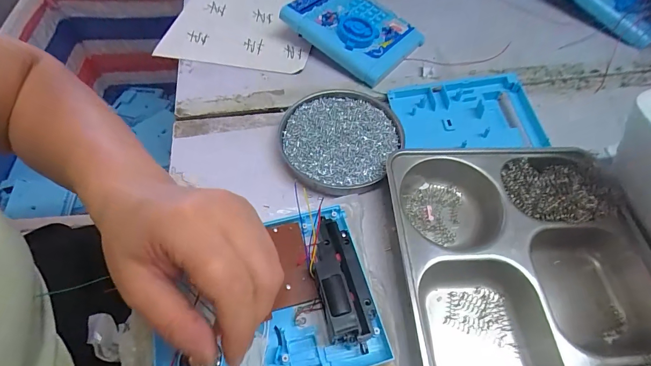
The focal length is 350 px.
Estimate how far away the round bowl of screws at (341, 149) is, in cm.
39.1
